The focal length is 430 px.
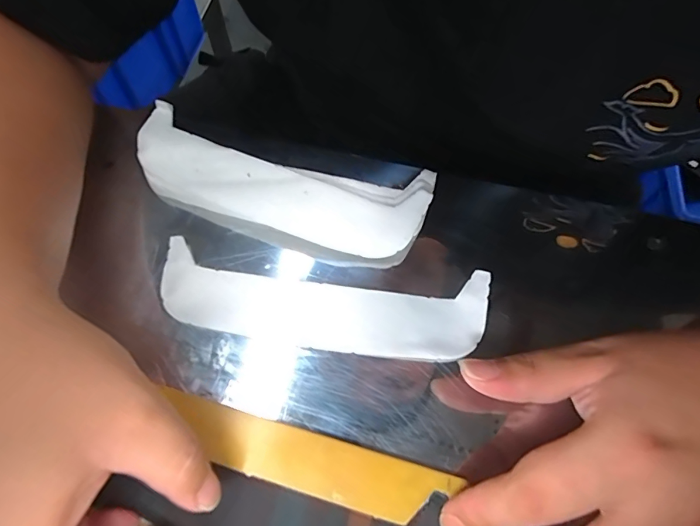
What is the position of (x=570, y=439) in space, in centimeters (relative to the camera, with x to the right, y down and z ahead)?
(8.9, 7.1, 18.6)

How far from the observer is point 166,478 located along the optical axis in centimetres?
16.9

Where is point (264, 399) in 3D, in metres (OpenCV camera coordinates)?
(-0.048, 0.076, 0.241)

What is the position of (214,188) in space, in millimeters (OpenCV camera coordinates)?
(-89, -49, 274)

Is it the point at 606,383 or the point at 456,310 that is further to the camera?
the point at 456,310

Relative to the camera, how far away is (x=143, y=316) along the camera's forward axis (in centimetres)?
25.6

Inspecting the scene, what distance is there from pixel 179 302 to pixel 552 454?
20.7cm

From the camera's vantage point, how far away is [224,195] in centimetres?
27.2

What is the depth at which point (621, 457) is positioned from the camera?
0.566 ft

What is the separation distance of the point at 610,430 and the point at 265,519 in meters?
0.161

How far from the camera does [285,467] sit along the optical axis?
0.224m

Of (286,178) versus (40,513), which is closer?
(40,513)

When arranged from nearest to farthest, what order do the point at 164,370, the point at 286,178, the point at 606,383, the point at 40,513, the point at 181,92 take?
the point at 40,513 < the point at 606,383 < the point at 164,370 < the point at 286,178 < the point at 181,92

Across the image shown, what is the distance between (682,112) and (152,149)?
311 mm

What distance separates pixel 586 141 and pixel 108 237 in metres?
0.306

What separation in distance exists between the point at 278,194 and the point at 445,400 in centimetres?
16.5

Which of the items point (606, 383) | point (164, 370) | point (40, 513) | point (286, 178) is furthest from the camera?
point (286, 178)

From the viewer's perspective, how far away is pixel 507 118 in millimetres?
276

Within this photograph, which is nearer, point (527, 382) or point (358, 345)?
point (527, 382)

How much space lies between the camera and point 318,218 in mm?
271

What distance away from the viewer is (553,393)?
0.689 ft

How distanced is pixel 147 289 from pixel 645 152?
0.314 meters

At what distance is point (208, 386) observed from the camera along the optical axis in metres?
0.241
